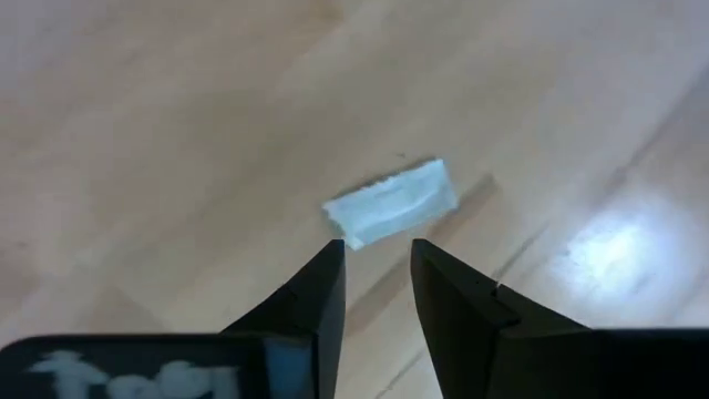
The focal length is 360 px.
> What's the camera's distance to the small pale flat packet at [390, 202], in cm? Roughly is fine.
I'd estimate 15 cm.
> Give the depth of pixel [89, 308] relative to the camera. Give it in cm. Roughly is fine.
Estimated at 12 cm.
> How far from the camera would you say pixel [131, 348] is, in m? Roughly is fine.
The camera is 0.03 m from pixel [131, 348].
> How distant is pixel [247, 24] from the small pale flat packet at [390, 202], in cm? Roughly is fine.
Approximately 8 cm.
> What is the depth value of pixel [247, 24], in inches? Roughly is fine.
I'd estimate 5 in.
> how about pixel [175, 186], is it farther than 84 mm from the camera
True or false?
True
